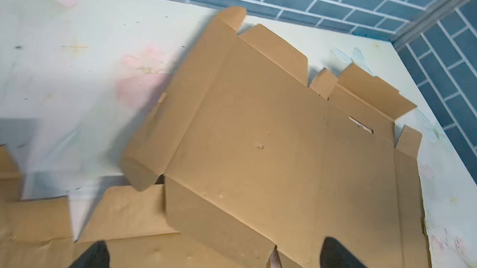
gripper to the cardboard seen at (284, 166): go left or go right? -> right
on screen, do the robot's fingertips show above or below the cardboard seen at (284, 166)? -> below
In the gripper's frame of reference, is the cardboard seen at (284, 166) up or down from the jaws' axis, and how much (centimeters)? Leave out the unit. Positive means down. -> 13.9
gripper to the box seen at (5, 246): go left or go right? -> left
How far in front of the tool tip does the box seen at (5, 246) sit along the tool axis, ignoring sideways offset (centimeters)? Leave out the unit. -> 7.9
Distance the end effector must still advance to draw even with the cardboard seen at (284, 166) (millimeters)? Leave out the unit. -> 219
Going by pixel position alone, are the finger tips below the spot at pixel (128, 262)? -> no
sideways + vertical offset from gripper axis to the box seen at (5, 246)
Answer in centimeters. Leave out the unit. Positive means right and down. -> -18.0, 10.5
